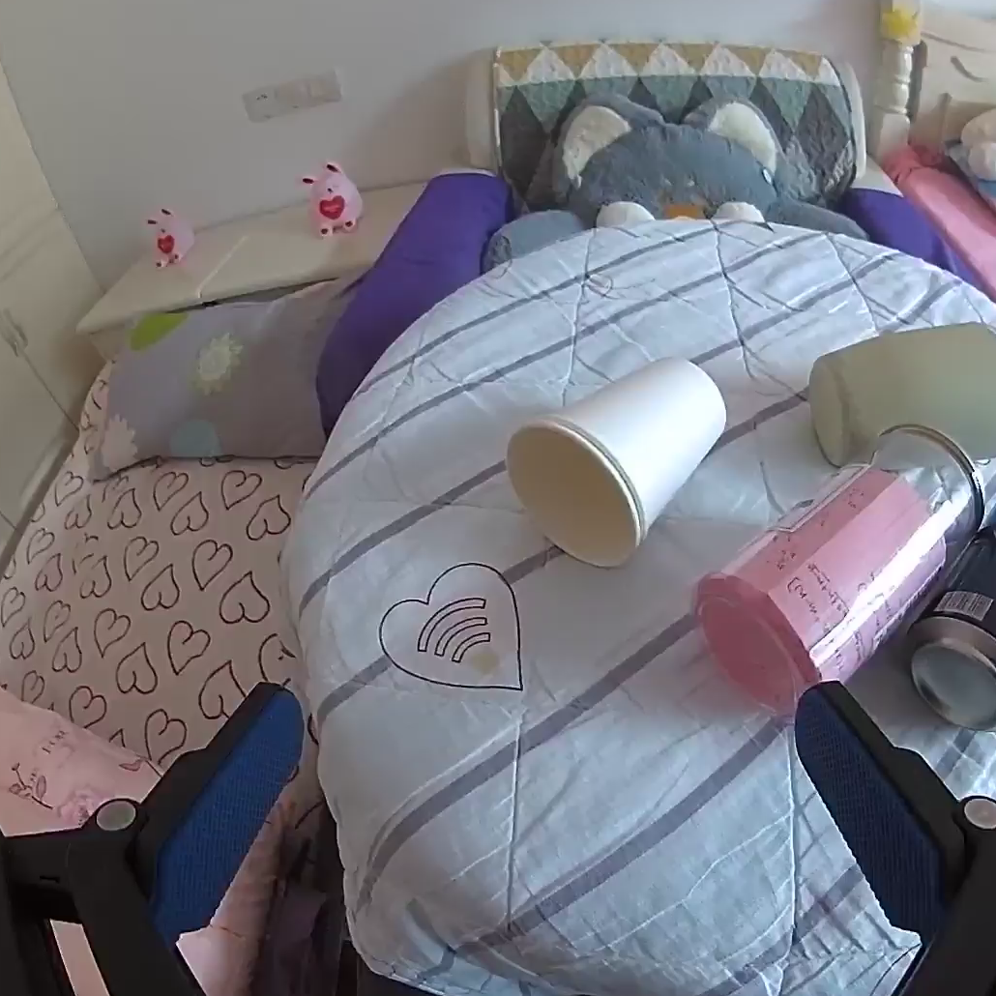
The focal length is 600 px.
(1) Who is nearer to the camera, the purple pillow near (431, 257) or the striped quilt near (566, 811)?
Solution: the striped quilt
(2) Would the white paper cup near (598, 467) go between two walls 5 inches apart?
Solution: yes
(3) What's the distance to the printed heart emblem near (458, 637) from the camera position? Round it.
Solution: 26 centimeters
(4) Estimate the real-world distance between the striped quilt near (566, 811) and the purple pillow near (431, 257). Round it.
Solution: 77 centimeters
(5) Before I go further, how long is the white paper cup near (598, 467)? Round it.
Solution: 10 centimeters
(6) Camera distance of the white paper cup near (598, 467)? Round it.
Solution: 23 centimeters
